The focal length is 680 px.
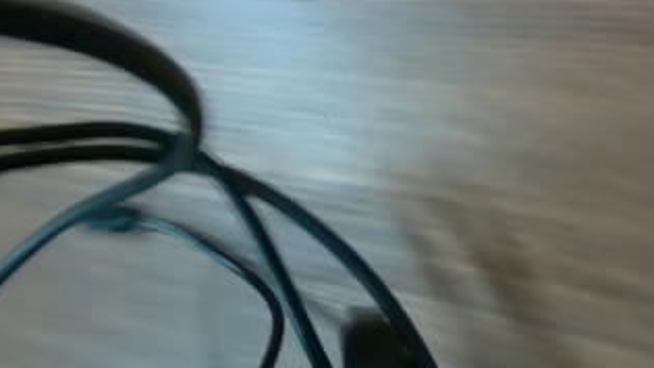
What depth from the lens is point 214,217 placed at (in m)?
0.211

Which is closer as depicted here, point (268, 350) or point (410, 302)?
point (410, 302)

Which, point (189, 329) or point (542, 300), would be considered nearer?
point (542, 300)

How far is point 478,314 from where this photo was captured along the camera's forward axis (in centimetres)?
17.1

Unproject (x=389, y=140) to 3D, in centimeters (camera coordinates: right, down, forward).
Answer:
(1.7, -1.1, 18.4)

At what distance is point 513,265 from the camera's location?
0.167 m

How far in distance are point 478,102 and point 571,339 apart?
0.205 feet

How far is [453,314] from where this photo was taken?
0.174m

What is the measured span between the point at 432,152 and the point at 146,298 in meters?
0.111

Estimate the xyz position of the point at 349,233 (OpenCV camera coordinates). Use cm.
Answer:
(0.6, 1.4, 18.9)

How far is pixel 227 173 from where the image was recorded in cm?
20.9

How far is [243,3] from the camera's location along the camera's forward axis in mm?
207

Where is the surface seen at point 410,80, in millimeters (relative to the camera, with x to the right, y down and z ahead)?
(22, -27, 181)

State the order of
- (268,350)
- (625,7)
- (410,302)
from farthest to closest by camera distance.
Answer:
1. (268,350)
2. (410,302)
3. (625,7)

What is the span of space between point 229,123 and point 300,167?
29 mm

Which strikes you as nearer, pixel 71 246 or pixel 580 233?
pixel 580 233

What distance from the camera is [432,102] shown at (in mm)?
178

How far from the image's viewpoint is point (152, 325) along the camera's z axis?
22.4cm

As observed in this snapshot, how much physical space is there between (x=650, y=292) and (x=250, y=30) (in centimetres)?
13.1

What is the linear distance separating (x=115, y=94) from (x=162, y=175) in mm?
35

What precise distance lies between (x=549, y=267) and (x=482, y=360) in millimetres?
30

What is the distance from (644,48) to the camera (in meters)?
0.155

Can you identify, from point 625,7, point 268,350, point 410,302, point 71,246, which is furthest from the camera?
point 71,246
